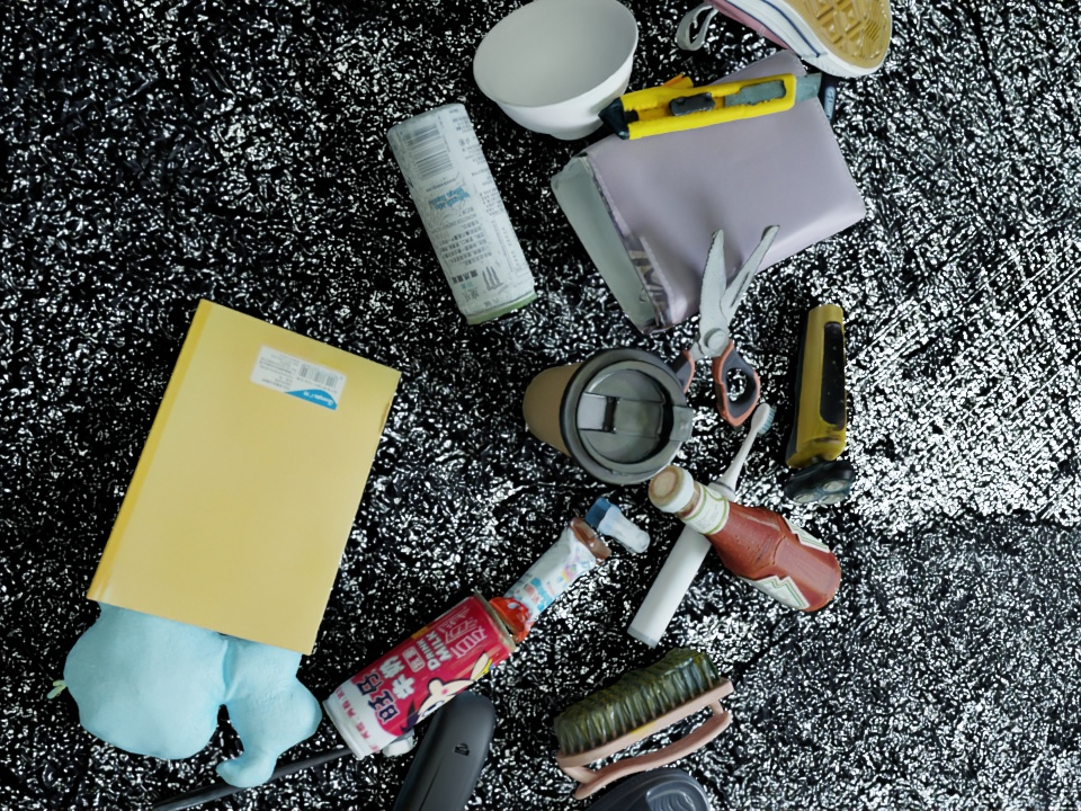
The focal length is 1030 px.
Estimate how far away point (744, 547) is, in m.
0.785
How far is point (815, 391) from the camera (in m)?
0.833
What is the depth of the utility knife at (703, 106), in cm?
72.8
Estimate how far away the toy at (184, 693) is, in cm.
68.1
